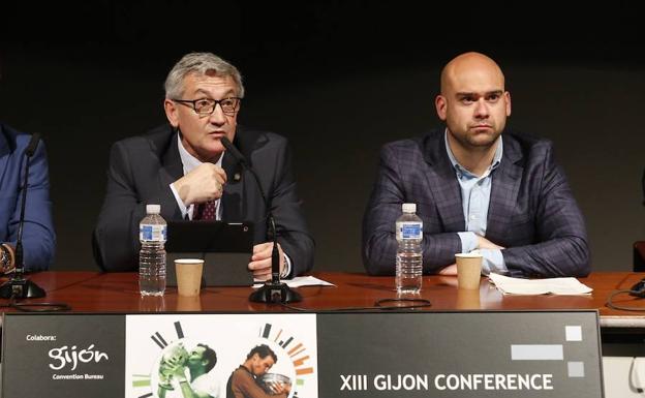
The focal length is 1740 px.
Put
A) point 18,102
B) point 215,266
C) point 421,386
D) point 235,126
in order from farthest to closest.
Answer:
point 18,102
point 235,126
point 215,266
point 421,386

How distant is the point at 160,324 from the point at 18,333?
0.34 m

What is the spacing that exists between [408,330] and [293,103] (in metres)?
5.74

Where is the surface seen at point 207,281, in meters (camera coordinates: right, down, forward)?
(-0.35, 0.25, 5.34)

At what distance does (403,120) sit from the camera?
9.80 meters

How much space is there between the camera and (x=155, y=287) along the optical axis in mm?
5006

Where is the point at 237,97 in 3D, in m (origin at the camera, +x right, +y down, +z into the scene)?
(-0.30, -0.36, 6.10)

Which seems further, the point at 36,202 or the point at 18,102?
the point at 18,102

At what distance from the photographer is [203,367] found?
4125 millimetres

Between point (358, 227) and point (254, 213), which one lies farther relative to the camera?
point (358, 227)

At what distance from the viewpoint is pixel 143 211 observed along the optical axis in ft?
19.4

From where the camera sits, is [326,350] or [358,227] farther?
[358,227]

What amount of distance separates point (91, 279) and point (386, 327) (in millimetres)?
1783

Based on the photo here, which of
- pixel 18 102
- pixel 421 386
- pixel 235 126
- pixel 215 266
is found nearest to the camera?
pixel 421 386

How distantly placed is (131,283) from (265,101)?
4412 millimetres

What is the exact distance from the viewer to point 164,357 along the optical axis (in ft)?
13.5

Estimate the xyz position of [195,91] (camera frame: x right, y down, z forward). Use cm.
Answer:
(-45, -38, 611)

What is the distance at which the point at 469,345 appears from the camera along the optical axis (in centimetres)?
415

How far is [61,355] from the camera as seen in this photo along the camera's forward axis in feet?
13.6

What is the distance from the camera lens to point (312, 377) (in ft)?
13.5

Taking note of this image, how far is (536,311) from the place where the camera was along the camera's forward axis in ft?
13.7

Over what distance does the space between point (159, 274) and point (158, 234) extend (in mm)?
132

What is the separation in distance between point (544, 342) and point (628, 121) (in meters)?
5.70
